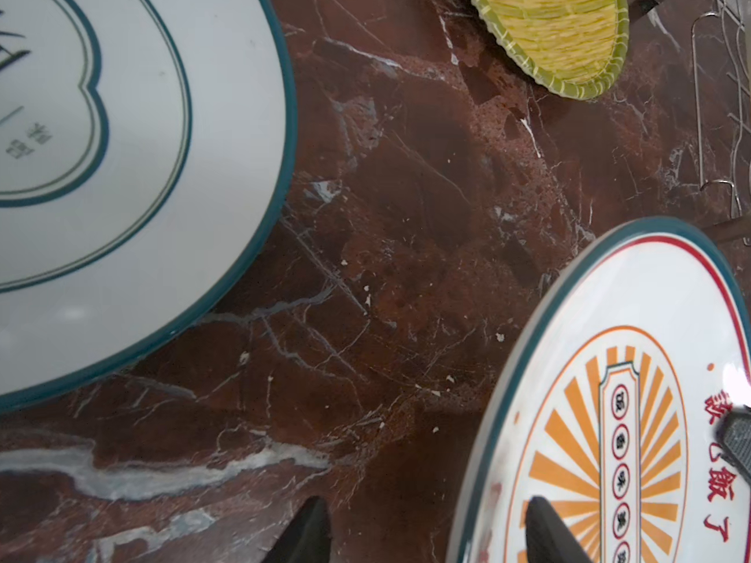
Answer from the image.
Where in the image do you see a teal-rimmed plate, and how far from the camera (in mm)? 60,223, 128 millimetres
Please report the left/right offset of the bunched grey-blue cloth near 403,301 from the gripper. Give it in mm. I can't spot any bunched grey-blue cloth.
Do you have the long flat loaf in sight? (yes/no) No.
